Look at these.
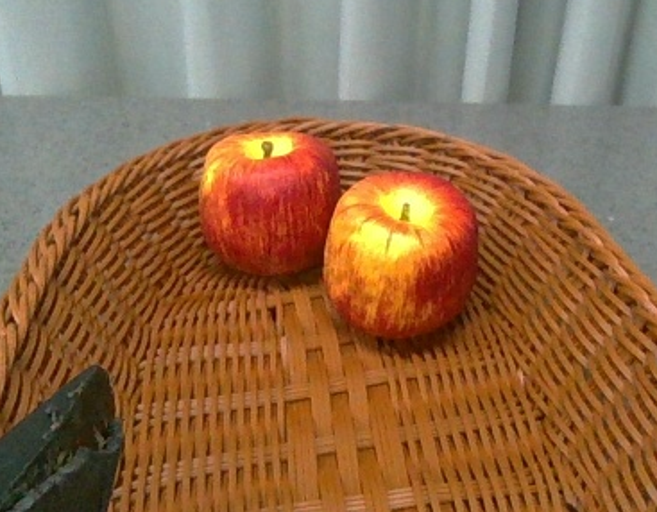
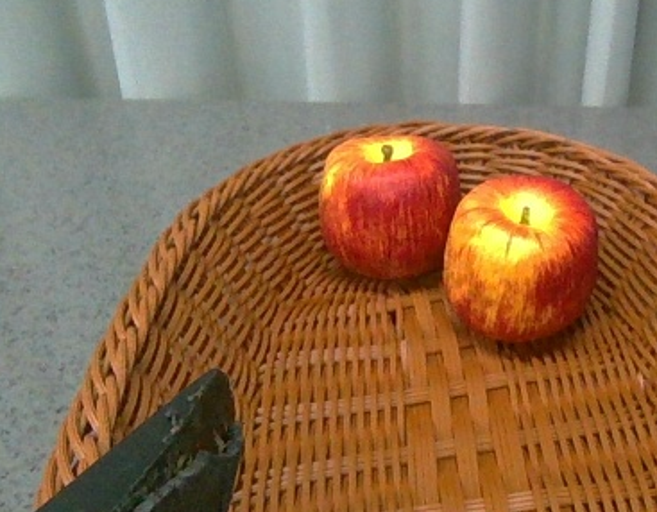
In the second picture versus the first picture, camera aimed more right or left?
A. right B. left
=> B. left
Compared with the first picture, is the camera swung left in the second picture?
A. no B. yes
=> B. yes
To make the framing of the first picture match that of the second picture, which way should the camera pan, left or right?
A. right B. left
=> B. left
